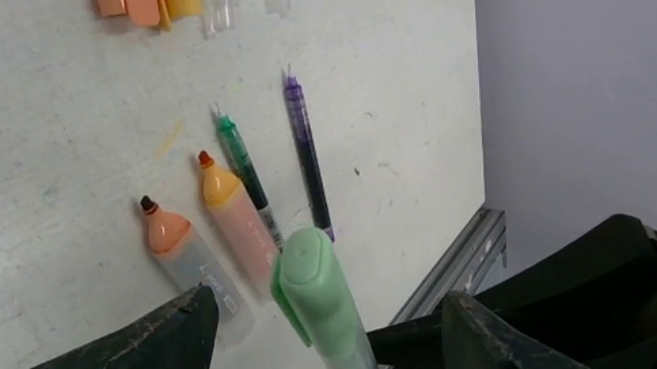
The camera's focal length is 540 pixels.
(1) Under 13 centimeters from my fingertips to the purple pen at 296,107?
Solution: no
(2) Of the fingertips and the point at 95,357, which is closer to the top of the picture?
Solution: the fingertips
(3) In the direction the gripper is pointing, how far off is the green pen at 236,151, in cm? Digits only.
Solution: 13.4
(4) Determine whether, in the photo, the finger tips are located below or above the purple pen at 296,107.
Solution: below
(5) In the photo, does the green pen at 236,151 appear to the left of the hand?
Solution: yes
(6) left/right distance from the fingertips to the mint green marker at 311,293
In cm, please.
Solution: left by 0.4
